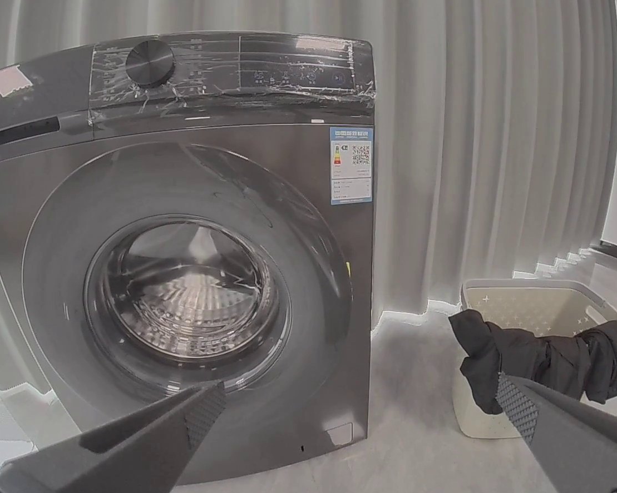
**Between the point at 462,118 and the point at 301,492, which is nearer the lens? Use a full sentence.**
Weighing the point at 301,492 against the point at 462,118 for camera distance, the nearer is the point at 301,492.

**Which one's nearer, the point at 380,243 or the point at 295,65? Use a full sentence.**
Weighing the point at 380,243 against the point at 295,65 for camera distance, the nearer is the point at 295,65.

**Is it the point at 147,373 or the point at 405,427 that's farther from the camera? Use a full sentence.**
Comparing how far the point at 147,373 and the point at 405,427 are from the camera, the farther is the point at 405,427.

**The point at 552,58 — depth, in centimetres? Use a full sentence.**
The z-distance from the camera to the point at 552,58 is 91.5 cm.

